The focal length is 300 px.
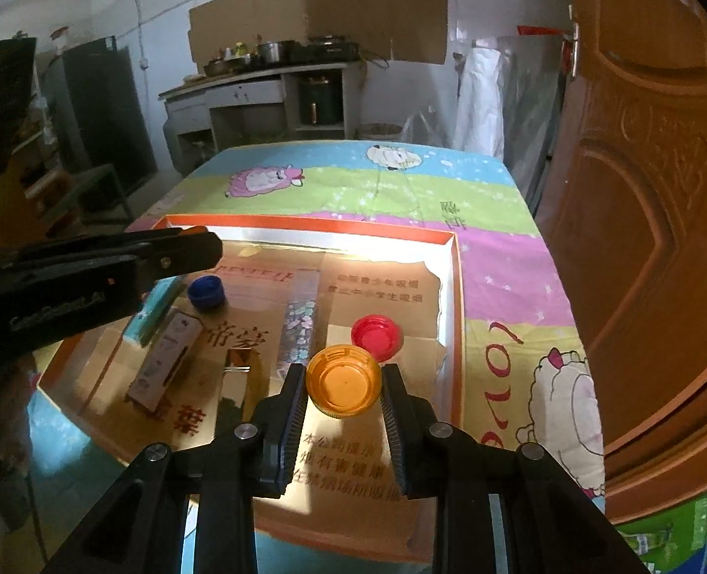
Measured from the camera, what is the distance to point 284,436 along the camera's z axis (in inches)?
2.90

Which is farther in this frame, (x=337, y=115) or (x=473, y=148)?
(x=337, y=115)

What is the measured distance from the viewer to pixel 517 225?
0.31 meters

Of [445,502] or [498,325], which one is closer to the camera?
[445,502]

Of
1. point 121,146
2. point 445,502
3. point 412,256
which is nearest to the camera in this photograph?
point 445,502

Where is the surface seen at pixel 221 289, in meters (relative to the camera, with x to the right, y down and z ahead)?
(-0.102, 0.002, 0.221)

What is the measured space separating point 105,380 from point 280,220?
0.21m

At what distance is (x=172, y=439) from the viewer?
15.0cm

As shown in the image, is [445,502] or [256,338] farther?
[256,338]

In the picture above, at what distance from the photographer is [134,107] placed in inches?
71.12

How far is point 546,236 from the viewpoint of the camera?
2.773 ft

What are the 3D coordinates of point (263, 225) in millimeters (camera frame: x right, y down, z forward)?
(-83, -56, 268)

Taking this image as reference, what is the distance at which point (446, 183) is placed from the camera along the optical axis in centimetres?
37.7

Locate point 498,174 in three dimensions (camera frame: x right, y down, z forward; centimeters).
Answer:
(22.5, -17.5, 41.2)

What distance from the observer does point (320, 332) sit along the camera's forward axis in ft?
0.67

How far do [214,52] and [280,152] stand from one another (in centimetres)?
200.2

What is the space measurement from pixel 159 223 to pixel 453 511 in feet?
1.12

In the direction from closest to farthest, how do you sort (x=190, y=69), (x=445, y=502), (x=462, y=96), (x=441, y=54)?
(x=445, y=502) < (x=462, y=96) < (x=441, y=54) < (x=190, y=69)

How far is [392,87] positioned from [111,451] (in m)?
2.01

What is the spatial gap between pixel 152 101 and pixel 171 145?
698 millimetres

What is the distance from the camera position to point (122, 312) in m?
0.07

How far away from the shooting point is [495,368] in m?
0.18

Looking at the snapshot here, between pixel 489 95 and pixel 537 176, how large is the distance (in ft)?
1.25
